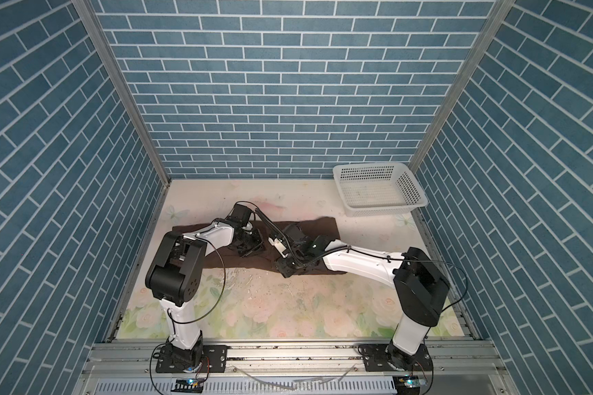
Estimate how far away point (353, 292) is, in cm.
88.8
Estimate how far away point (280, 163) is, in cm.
120.5
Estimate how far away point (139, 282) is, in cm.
90.9
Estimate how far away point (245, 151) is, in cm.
114.6
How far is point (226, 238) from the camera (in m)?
0.68
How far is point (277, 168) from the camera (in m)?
1.22
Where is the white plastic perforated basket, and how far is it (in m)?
(369, 189), 1.200 m
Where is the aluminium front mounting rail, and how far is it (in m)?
(133, 359), 0.766 m
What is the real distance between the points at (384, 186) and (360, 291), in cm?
55.5
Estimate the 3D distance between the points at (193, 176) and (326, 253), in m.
0.90
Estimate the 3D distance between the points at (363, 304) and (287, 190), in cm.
59.5
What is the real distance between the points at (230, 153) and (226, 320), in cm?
69.2
